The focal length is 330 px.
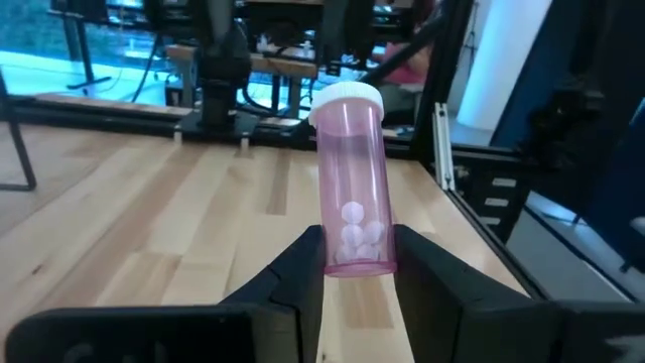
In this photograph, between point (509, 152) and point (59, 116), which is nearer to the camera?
point (59, 116)

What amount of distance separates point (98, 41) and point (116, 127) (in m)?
3.87

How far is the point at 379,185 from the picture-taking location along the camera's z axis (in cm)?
9.9

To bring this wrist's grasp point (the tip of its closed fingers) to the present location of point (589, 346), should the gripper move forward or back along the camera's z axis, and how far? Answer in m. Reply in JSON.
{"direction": "back", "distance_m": 0.073}

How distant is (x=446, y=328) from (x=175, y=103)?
102.23 inches

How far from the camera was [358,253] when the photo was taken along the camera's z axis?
9.1 centimetres

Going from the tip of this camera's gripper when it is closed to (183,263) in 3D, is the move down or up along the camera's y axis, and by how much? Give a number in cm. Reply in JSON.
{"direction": "down", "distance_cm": 4.9}

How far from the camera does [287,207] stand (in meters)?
0.39

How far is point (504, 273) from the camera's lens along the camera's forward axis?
12.84 inches

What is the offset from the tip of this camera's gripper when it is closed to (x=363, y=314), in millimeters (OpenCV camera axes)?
(19, 83, 148)

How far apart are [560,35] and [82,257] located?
3.14m

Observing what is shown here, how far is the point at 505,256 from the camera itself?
0.35 metres

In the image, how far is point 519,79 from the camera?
2784 millimetres

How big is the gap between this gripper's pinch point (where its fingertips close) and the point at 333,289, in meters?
0.18

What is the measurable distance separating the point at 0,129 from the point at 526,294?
2.349 ft

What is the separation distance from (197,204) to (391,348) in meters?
0.26

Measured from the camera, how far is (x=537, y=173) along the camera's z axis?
0.61m

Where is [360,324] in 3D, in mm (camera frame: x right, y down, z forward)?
(26, 106, 247)

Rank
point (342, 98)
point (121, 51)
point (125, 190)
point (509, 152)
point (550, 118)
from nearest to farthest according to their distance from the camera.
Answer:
1. point (342, 98)
2. point (125, 190)
3. point (550, 118)
4. point (509, 152)
5. point (121, 51)

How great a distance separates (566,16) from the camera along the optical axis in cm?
238.9

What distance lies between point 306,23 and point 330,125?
5.90 inches

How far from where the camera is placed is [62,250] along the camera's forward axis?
276 mm

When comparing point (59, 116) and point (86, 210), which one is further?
point (59, 116)

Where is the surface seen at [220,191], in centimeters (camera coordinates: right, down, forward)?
(-13.0, 0.8, 40.3)

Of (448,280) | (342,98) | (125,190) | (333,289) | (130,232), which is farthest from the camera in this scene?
(125,190)

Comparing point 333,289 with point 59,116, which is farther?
point 59,116

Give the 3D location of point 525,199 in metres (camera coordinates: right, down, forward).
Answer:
(0.385, 0.028, 0.625)
